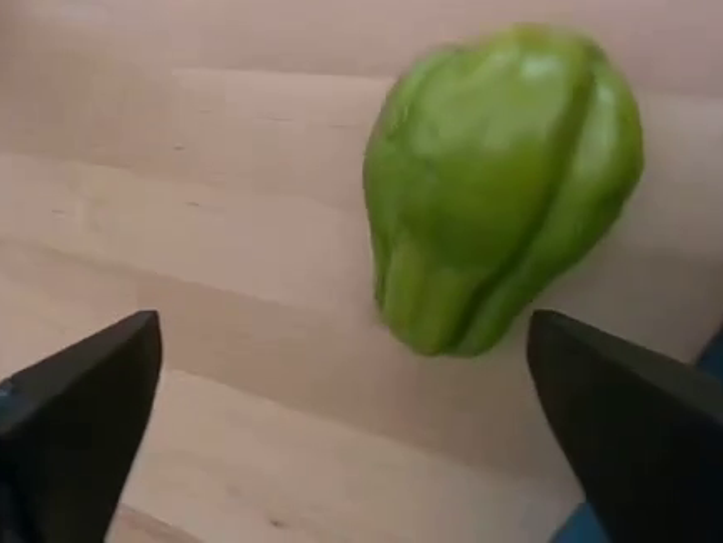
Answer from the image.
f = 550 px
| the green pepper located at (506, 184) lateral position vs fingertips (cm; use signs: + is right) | 4.0 |
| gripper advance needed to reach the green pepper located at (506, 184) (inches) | 1.5 |
